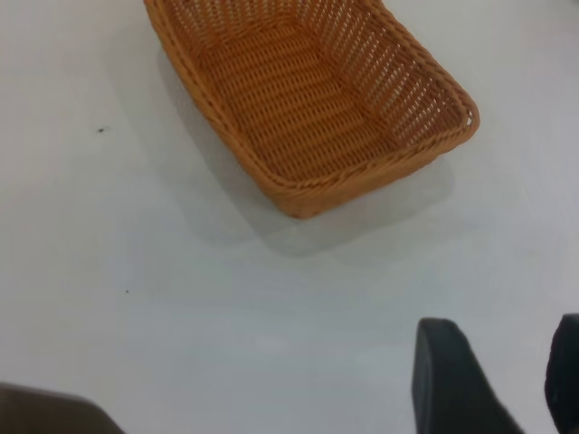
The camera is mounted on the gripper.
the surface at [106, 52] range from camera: 57.2 centimetres
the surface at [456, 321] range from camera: 45.5 centimetres
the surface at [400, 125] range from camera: 51.9 centimetres
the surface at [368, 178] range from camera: 40.7 centimetres
